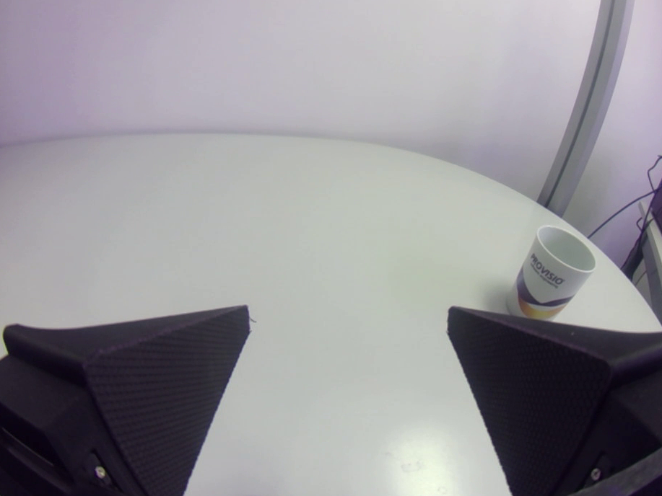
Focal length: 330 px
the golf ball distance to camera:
Not visible
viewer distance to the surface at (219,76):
61 centimeters
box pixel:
Not in view
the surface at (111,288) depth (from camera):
31 centimeters
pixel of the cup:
(552,274)
